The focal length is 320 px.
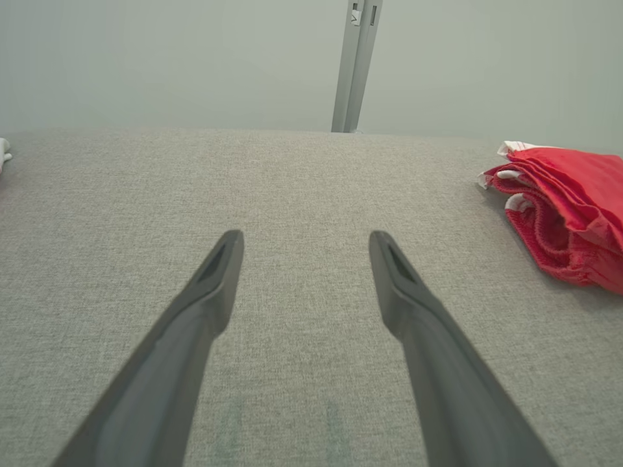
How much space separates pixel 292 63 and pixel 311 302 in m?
0.602

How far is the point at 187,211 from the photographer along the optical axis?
0.251m

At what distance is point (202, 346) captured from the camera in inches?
2.88

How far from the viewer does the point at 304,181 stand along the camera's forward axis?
0.305 metres

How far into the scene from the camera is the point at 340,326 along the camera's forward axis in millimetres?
192

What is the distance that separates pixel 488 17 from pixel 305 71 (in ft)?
1.335

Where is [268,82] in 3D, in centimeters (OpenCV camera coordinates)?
(-9.2, -32.7, 66.5)

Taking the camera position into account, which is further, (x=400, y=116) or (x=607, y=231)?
(x=400, y=116)

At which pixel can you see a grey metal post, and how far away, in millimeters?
(355, 64), 679 millimeters

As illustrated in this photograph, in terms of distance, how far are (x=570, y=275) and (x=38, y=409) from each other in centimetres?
32.6

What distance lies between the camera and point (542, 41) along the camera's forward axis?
2.304 feet

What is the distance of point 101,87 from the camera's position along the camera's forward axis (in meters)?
0.615

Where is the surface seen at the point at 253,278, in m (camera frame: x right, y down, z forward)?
(-0.039, 0.030, 0.209)

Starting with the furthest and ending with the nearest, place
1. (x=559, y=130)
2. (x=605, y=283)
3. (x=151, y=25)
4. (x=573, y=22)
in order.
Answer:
(x=559, y=130) > (x=573, y=22) > (x=151, y=25) > (x=605, y=283)

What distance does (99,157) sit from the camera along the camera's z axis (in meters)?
0.312

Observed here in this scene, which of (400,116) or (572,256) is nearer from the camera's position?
(572,256)

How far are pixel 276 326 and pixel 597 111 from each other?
43.01 inches

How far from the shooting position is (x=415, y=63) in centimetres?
69.7
